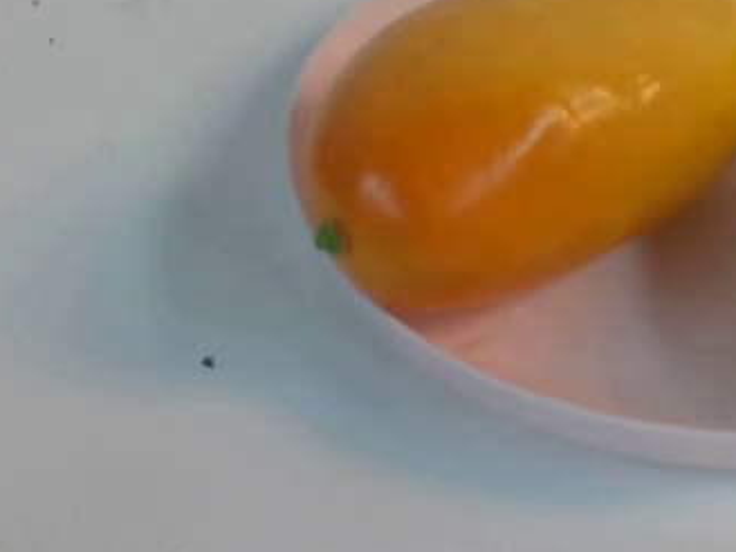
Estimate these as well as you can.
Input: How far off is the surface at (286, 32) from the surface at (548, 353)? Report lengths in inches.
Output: 6 inches
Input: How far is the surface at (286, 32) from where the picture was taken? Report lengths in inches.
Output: 15 inches
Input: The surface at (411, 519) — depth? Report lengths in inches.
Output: 10 inches
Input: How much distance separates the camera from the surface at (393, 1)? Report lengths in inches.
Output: 14 inches
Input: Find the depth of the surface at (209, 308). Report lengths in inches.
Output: 12 inches
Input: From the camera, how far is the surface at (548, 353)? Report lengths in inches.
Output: 11 inches
